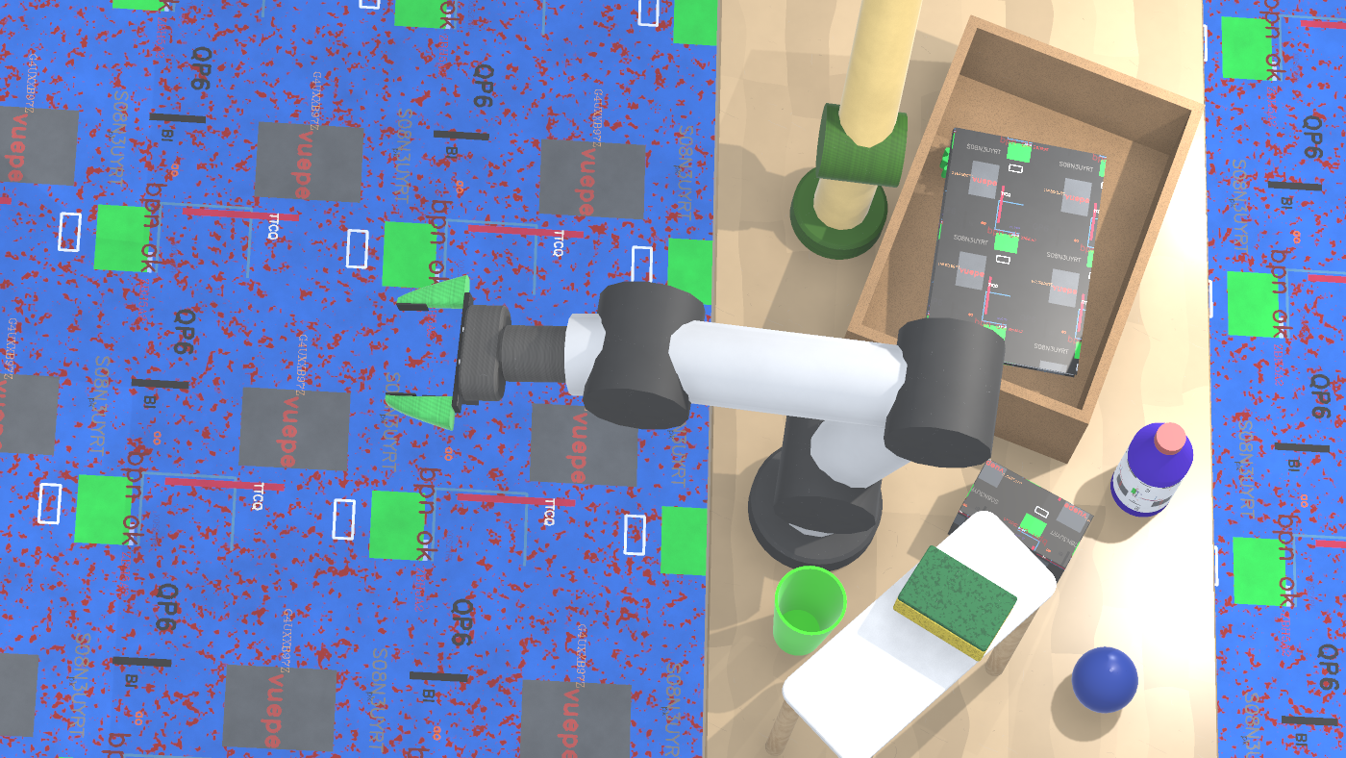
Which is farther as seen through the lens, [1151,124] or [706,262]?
[706,262]

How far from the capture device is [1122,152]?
4892mm

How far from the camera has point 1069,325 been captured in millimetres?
4758

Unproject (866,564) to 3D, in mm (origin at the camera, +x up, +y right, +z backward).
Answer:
(-188, 197, -4704)

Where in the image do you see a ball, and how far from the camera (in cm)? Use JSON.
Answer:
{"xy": [1105, 679], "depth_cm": 461.8}

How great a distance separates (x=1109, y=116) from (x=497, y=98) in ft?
3.48

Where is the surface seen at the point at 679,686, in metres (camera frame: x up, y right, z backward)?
(-0.360, 0.007, -5.442)

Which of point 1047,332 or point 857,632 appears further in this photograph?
point 1047,332

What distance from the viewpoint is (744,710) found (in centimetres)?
463.7

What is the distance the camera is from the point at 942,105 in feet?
15.62

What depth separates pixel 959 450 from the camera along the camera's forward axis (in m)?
4.34

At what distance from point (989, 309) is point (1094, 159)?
0.20 meters

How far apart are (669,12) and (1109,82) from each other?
1.06 metres

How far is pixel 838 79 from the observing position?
16.050 ft

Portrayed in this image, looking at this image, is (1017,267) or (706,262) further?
(706,262)

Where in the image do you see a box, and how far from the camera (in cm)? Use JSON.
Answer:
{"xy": [1028, 515], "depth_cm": 466.1}

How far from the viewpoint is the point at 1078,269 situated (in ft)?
15.66

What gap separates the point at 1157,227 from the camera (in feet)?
15.54

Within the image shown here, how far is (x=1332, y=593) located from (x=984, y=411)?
135.7 cm
